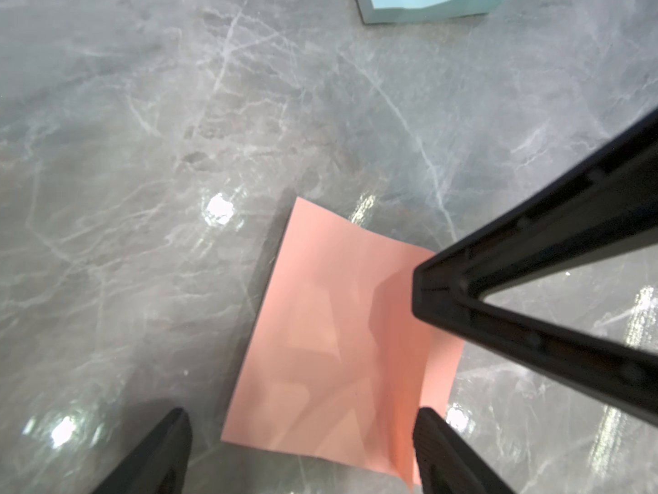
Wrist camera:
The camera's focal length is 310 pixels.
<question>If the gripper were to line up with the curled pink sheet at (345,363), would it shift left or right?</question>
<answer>right</answer>
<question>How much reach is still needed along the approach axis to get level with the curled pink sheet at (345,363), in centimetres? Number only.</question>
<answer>2.1</answer>
